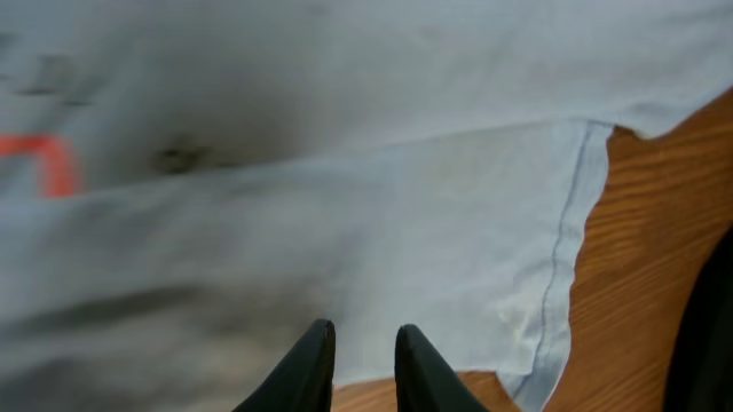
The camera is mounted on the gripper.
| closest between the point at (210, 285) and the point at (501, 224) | point at (210, 285) |
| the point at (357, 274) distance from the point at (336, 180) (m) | 0.046 |
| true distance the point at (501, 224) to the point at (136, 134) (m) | 0.171 |
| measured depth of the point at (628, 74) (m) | 0.209 |
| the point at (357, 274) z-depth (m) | 0.174 |
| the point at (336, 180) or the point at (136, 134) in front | point at (136, 134) |
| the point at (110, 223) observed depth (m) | 0.135 |
